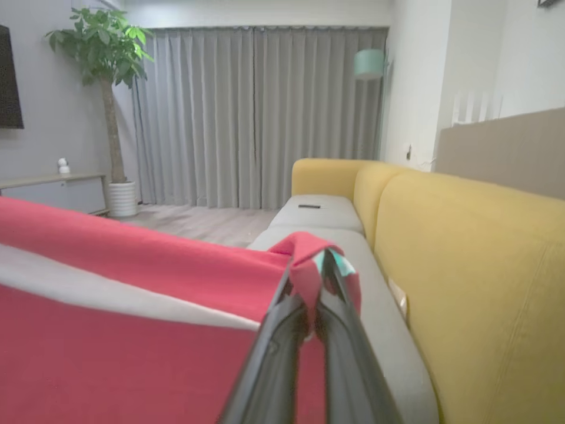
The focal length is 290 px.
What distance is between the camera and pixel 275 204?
12.504 ft

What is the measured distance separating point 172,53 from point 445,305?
4004 mm

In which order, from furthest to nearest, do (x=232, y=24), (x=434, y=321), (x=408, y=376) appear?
1. (x=232, y=24)
2. (x=434, y=321)
3. (x=408, y=376)

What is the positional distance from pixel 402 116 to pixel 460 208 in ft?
6.564

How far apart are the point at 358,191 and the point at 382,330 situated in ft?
5.822

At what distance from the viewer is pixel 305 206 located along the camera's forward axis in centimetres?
200.2

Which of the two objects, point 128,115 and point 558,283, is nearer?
point 558,283

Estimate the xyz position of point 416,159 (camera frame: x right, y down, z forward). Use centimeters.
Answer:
(89.1, -34.7, 188.4)

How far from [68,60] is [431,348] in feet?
11.851

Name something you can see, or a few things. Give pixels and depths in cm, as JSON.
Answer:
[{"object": "yellow sofa", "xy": [520, 282], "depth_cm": 37.9}]

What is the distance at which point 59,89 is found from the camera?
2771mm

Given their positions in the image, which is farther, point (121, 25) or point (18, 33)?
point (121, 25)

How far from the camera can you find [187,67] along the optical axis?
142.82 inches

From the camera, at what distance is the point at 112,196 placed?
3.095m

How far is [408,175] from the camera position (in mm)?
1259

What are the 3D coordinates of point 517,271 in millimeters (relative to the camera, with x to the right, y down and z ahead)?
(344, 86, 388)

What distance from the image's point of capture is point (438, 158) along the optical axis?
1.530 metres

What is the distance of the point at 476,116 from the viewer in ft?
4.682
